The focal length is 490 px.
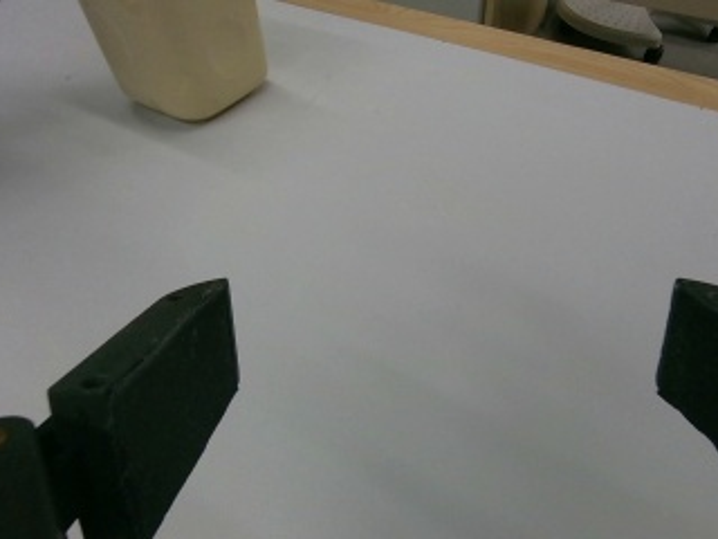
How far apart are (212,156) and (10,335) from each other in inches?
5.55

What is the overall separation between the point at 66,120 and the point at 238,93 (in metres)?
0.116

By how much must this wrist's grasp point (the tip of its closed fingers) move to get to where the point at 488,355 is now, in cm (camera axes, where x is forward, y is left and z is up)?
(8.6, -3.4, -2.9)

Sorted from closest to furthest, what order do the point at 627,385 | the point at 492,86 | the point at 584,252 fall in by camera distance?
the point at 627,385, the point at 584,252, the point at 492,86

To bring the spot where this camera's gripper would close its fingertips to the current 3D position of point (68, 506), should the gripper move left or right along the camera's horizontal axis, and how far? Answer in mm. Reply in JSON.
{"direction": "left", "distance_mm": 55}

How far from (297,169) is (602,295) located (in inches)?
7.09

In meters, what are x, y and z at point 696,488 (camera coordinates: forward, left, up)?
(0.156, -0.116, -0.075)

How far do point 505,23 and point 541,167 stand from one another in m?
1.424

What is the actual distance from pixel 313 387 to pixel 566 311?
11.4 centimetres

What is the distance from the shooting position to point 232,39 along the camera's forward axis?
1.013 feet

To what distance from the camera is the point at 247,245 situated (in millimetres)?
250

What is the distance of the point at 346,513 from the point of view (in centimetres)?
16.2

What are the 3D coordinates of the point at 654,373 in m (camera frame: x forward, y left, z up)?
(0.185, -0.119, -0.042)

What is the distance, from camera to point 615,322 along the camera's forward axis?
0.666 feet

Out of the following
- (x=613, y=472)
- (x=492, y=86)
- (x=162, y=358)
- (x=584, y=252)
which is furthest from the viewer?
(x=492, y=86)

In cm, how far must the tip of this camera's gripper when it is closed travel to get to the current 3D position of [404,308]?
10.6

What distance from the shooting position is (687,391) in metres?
0.084

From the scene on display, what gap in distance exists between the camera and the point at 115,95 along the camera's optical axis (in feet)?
1.185

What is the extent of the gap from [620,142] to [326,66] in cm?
21.9

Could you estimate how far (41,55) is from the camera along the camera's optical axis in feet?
1.351

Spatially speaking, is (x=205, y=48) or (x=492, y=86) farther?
(x=492, y=86)

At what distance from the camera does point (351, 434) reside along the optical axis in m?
0.180

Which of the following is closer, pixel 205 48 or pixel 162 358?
pixel 162 358

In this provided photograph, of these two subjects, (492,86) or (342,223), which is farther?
(492,86)

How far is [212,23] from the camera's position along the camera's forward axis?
0.293 m

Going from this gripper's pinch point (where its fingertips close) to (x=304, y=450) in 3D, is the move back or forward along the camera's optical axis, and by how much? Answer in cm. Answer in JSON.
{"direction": "forward", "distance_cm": 6.6}

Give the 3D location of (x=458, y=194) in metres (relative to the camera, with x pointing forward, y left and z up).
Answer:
(0.266, -0.056, 0.042)
